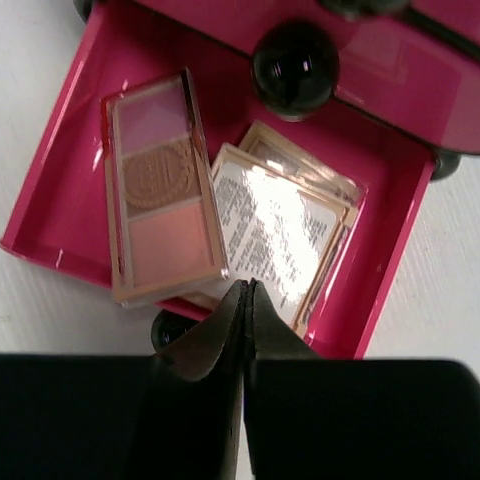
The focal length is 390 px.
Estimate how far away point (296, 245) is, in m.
0.178
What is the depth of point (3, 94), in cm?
19.7
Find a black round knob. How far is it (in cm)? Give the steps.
Pixel: (295, 60)
Edges: (271, 30), (319, 106)
Span in the image = √((319 − 271)² + (106 − 30)²) = 90 px
Actual span ≈ 2.8 cm
Depth = focal length × actual span / span in the image = 390 × 2.8 / 90 = 12.1 cm
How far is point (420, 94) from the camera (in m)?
0.138
